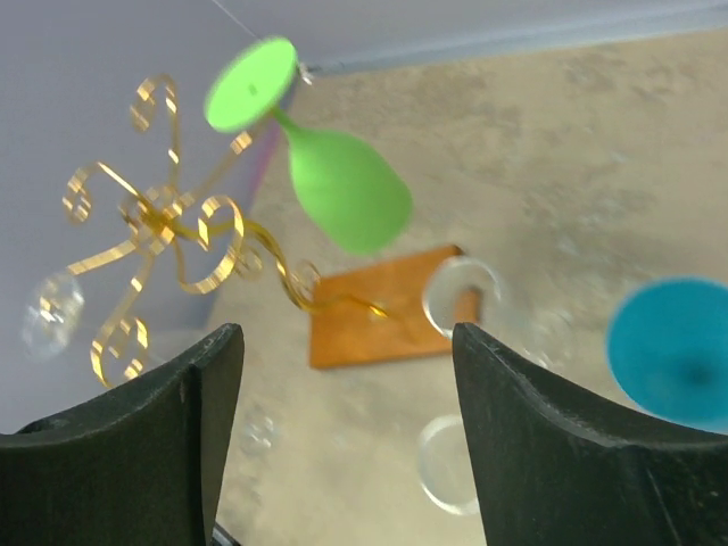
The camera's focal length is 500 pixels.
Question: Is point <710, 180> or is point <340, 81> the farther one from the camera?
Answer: point <340, 81>

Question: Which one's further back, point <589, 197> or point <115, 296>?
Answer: point <115, 296>

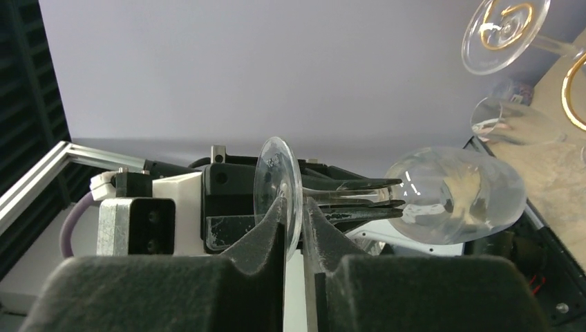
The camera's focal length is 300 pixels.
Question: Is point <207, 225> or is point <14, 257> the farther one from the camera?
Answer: point <14, 257>

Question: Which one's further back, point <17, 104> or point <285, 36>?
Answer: point <17, 104>

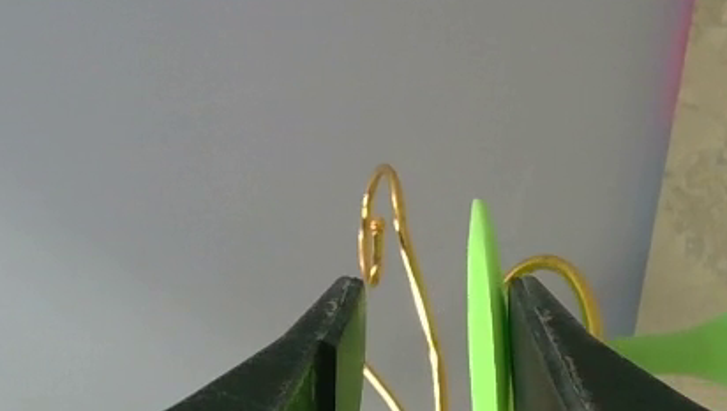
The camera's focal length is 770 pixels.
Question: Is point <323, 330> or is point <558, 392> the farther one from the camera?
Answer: point <323, 330>

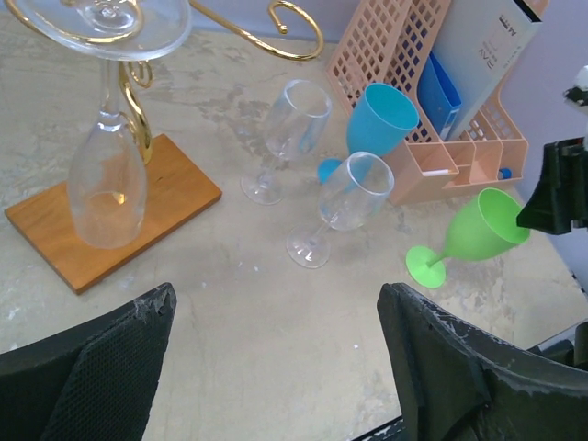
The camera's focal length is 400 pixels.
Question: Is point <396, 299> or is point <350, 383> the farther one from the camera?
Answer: point <350, 383>

